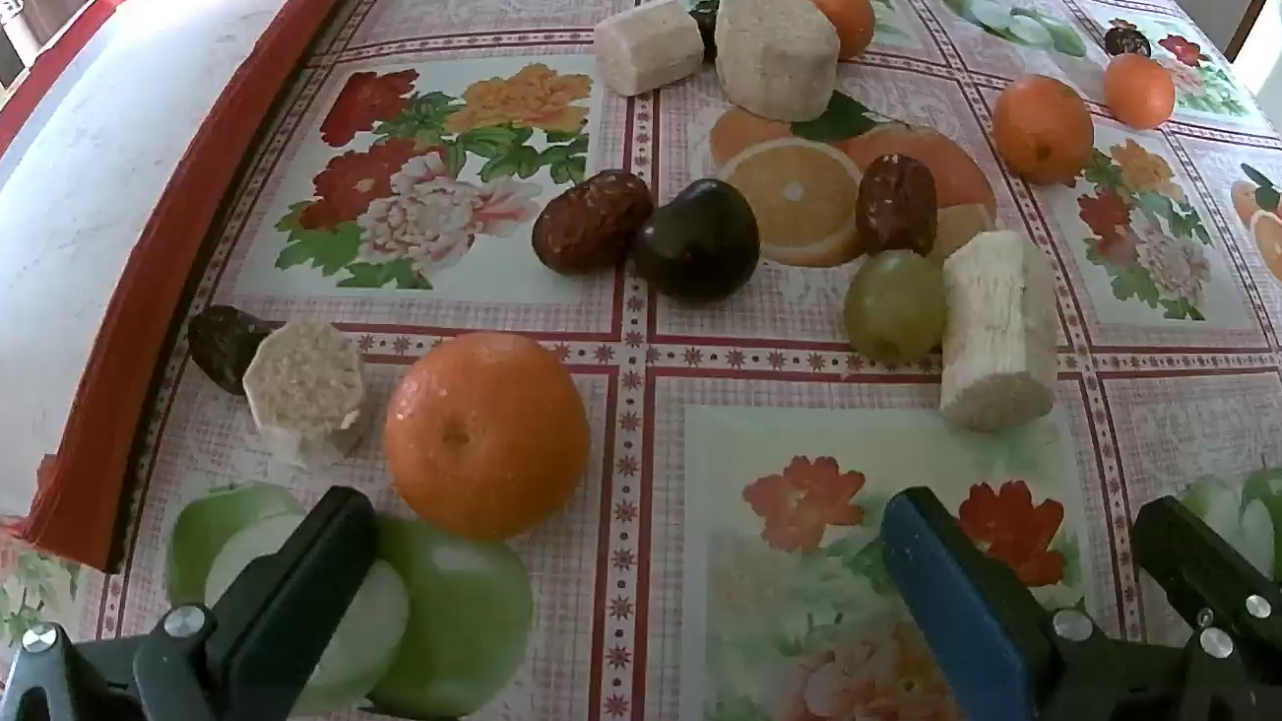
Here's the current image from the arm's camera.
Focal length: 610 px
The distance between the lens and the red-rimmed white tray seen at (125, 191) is 0.162 m.
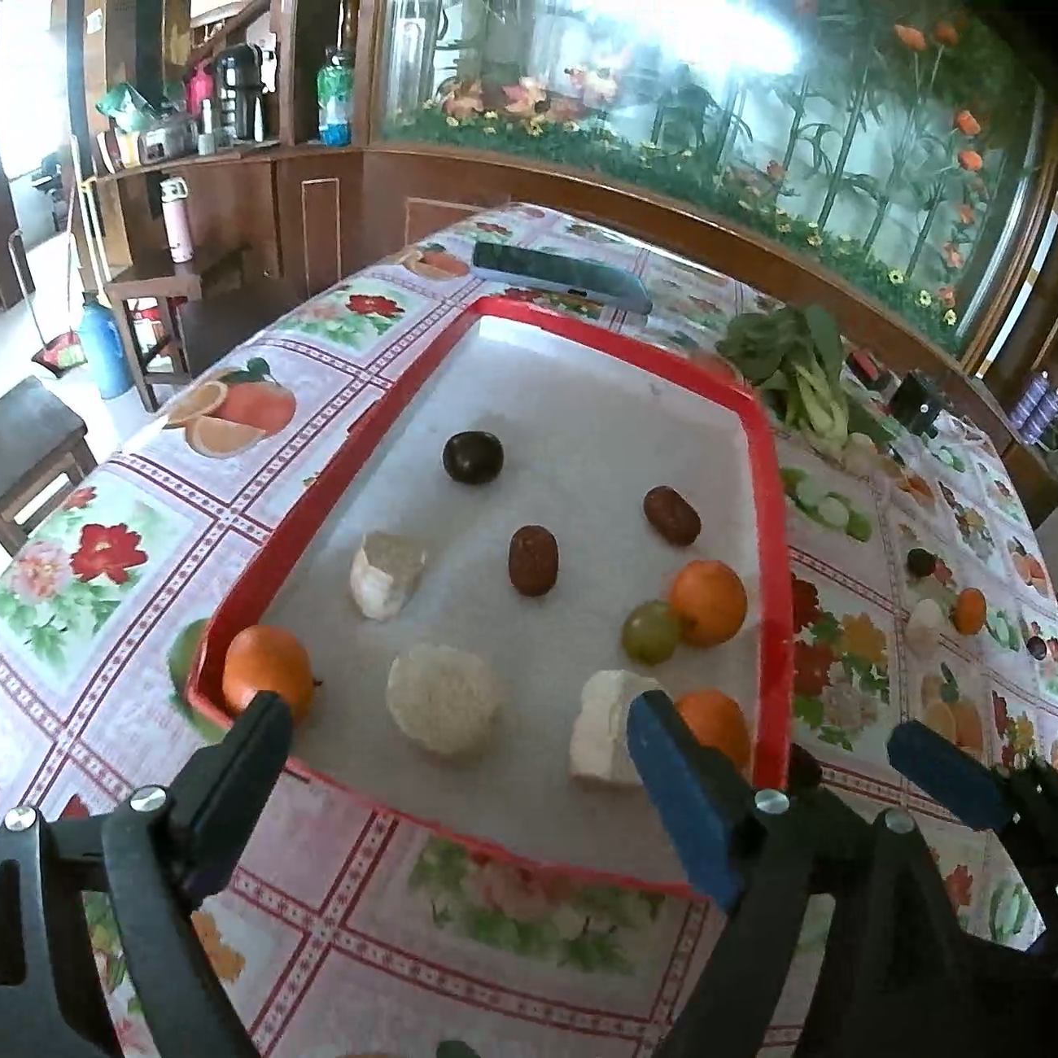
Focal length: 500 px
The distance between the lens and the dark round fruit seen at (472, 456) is 0.224 m.
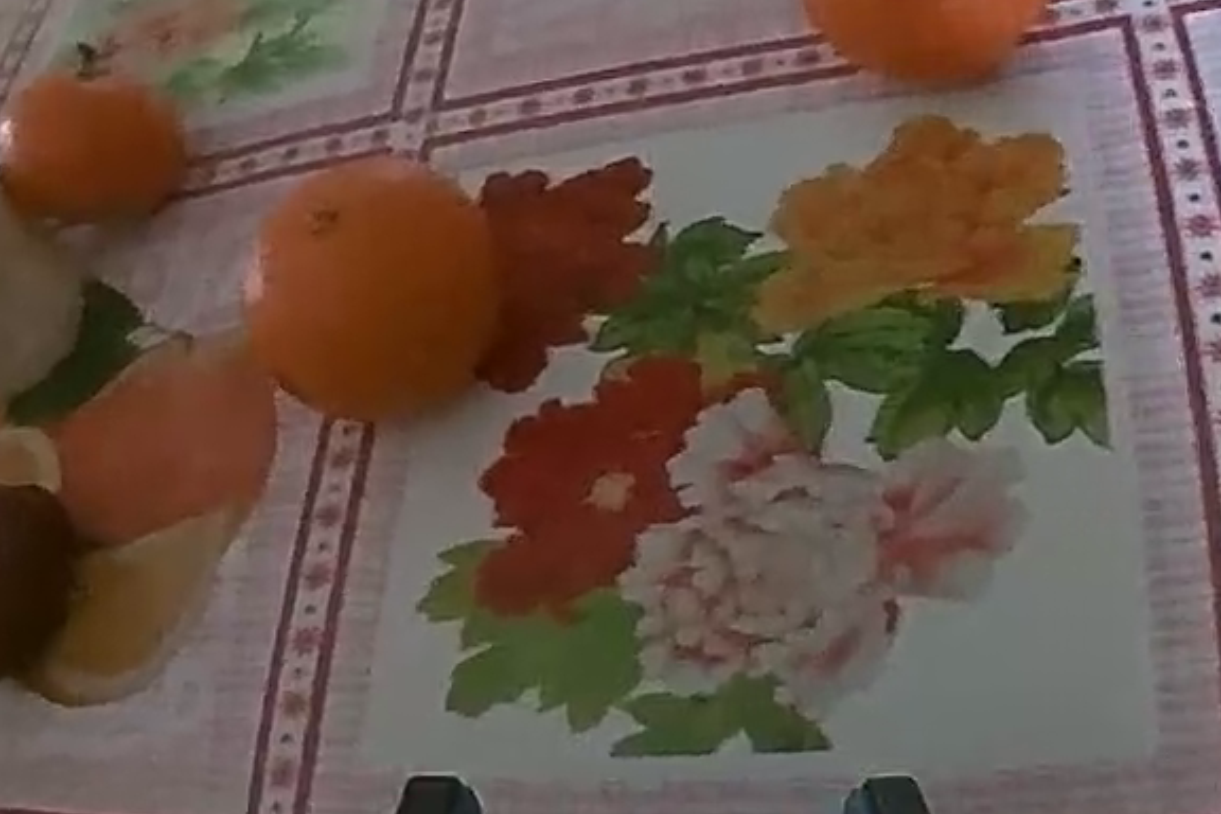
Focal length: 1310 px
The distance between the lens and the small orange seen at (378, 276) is 0.166 m.
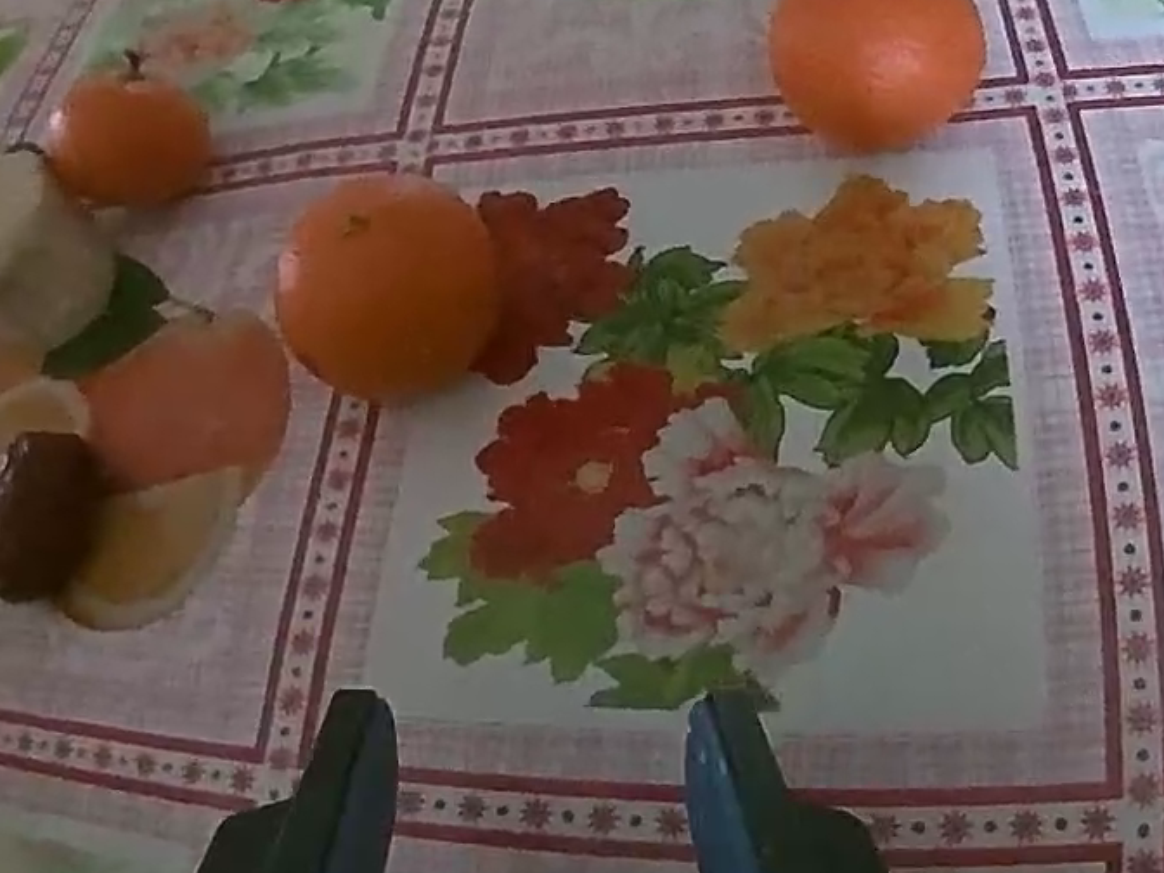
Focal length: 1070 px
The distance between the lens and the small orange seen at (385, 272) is 0.157 m.
